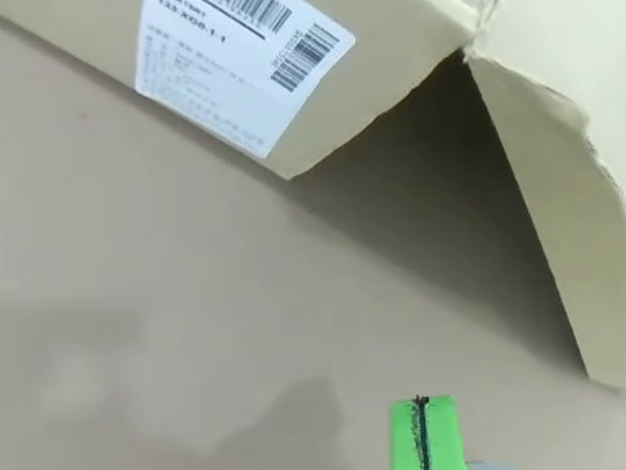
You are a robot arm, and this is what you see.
Of the two, pixel (0,327) and pixel (263,43), the farther is pixel (0,327).
Pixel (196,412) sits 19.5 centimetres from the camera.
Between pixel (475,302) and pixel (597,265), the one that lies farther from the camera is pixel (475,302).
Pixel (144,433) lies at roughly 18.7 centimetres from the camera.
Pixel (41,97) sits 19.5 centimetres from the camera.
The distance from pixel (144,433) to pixel (196,412) is 2.0 centimetres.
